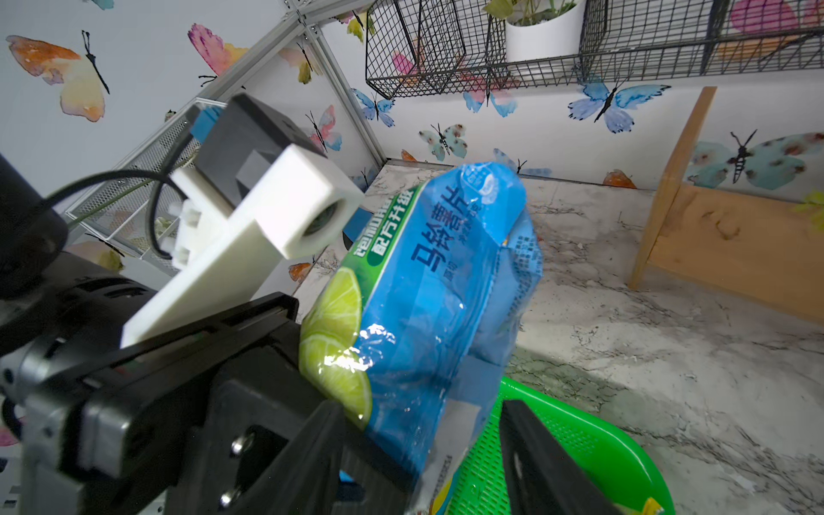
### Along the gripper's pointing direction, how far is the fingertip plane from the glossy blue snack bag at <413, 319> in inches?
0.8 inches

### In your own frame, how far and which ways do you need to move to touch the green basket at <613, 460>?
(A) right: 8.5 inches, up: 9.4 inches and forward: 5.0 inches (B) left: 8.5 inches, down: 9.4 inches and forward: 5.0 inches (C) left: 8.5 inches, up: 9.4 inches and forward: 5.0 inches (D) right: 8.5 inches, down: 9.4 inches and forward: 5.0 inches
D

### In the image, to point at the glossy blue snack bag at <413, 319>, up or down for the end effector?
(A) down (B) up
B

